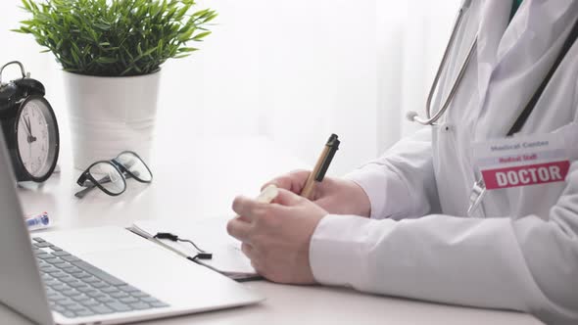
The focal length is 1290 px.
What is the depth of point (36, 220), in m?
1.544
